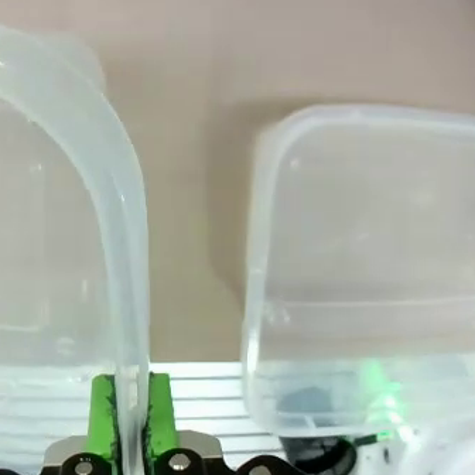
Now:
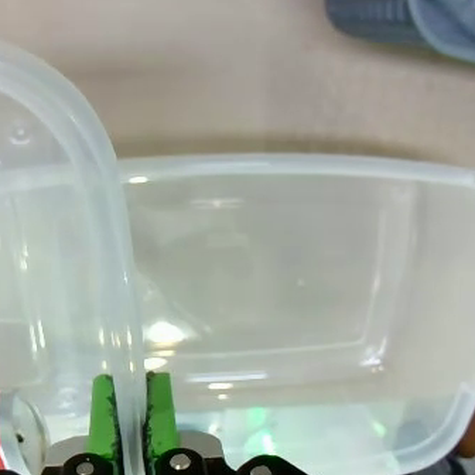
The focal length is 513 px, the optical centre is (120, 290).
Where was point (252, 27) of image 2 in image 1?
[448, 22]
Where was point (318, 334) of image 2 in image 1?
[474, 284]
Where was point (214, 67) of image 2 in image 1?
[422, 50]
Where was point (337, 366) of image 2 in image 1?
out of view
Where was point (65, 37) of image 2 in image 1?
[314, 6]
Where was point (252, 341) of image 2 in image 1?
[428, 288]
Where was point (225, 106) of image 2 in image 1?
[429, 83]
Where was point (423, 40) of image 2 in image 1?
out of view
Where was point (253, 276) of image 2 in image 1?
[437, 229]
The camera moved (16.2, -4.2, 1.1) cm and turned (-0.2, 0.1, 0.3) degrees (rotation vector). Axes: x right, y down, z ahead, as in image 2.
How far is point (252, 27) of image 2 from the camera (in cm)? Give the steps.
In image 1: (448, 22)
Lens distortion: too large to triangulate
Depth: about 27.8 cm
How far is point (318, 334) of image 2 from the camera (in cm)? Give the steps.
In image 1: (474, 284)
Lens distortion: too large to triangulate
Depth: about 36.8 cm
